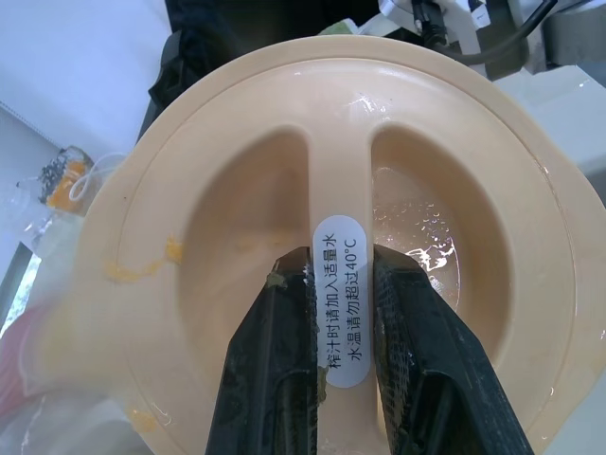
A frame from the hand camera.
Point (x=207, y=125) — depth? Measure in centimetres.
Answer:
10.7 centimetres
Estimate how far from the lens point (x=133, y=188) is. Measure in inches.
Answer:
4.1 inches
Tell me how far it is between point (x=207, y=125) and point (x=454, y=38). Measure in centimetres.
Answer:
19.5 centimetres
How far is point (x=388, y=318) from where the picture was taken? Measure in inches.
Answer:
2.9 inches
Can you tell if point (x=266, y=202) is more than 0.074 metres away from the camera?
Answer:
yes
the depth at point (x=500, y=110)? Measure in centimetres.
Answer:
10.6 centimetres
